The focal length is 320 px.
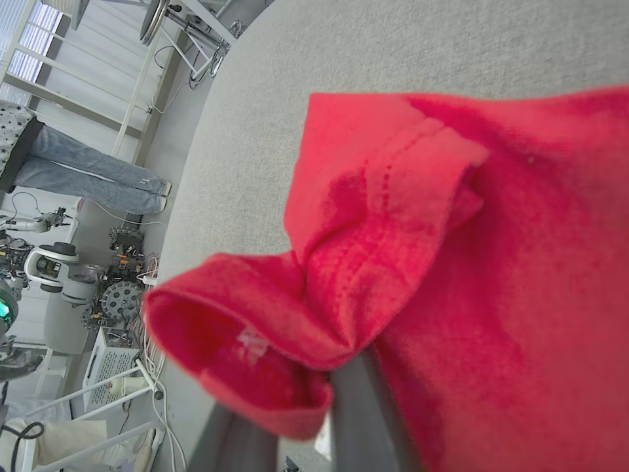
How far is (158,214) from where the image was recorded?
223.1 centimetres

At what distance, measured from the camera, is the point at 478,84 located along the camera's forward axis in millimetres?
161

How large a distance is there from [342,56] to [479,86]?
0.434 ft

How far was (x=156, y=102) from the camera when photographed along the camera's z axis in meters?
2.99

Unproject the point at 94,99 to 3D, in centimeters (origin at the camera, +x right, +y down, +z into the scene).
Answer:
(-201.7, -125.7, 278.3)

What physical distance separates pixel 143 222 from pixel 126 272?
539 mm

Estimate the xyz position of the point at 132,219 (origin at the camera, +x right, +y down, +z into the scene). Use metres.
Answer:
(-1.442, -0.126, 2.447)

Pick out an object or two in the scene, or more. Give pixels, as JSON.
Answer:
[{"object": "red cloth", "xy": [400, 262]}]

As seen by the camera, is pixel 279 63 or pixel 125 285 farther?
pixel 125 285

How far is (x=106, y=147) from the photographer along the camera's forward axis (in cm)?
290.0

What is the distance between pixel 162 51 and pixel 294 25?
3.27 m

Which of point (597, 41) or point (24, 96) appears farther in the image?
point (24, 96)

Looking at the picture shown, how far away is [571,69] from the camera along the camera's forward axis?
132mm

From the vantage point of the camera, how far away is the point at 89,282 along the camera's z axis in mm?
2019

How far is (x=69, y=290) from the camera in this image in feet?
6.54

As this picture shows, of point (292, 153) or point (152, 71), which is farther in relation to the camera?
point (152, 71)

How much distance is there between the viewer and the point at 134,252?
2.21 metres

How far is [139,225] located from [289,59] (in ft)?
8.37
